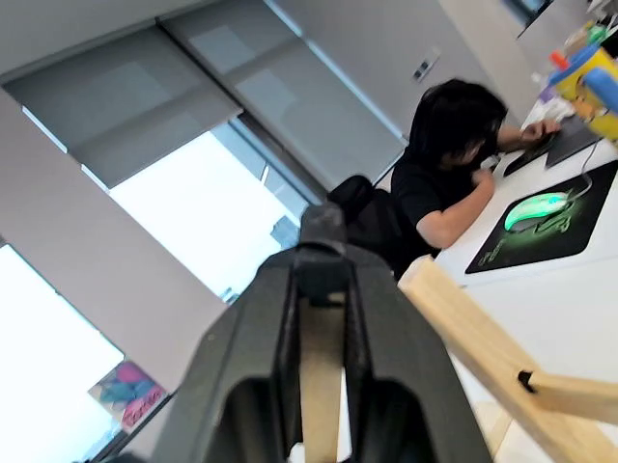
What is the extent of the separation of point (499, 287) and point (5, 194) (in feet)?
6.573

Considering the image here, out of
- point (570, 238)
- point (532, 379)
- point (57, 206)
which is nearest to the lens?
point (532, 379)

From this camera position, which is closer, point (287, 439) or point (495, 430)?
point (287, 439)

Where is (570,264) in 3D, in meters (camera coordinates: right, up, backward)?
(0.384, -0.030, -0.438)

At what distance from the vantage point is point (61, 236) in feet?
4.625

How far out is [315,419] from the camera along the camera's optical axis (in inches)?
3.89

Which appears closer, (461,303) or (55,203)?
(461,303)

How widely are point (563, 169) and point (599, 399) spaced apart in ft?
2.378

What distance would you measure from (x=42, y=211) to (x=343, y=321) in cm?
187.3

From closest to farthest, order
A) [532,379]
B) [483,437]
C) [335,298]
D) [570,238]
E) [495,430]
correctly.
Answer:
[483,437]
[335,298]
[532,379]
[495,430]
[570,238]

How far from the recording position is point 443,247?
84.8 centimetres

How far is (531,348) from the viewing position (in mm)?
375

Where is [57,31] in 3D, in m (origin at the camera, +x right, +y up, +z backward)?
(-1.368, 1.142, -1.524)

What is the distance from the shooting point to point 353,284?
75 millimetres

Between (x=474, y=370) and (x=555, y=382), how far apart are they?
0.044 meters

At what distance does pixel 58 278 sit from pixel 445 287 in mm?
1748

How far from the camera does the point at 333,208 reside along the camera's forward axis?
0.107 m

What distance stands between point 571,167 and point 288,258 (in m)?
0.843

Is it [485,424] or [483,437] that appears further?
[485,424]

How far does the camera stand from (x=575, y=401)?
16.8 centimetres

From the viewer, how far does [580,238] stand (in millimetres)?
462

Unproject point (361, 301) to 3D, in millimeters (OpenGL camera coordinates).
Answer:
(11, -13, -69)

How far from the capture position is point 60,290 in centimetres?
136.5
